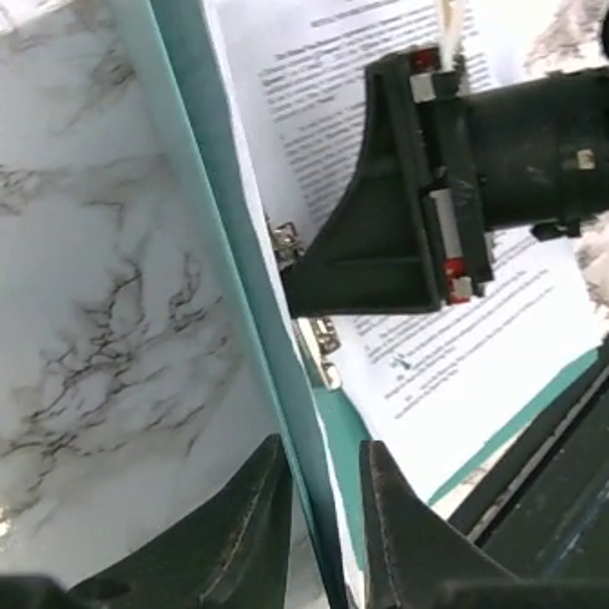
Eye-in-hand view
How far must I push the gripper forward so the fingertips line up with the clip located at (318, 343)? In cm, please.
15.9 centimeters forward.
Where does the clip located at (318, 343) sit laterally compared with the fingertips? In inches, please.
0.6 inches to the left, more or less.
